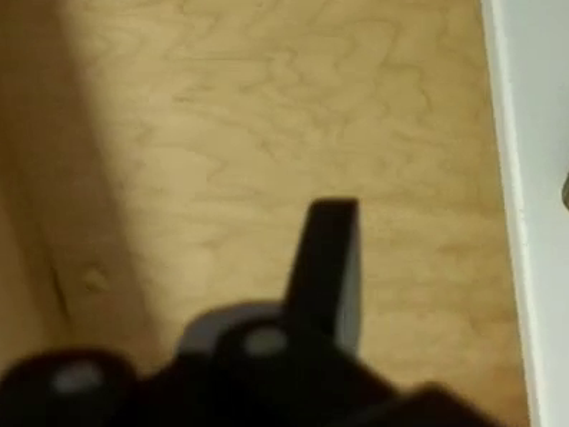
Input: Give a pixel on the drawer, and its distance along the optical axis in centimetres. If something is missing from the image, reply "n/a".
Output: (265, 75), 51.7 cm
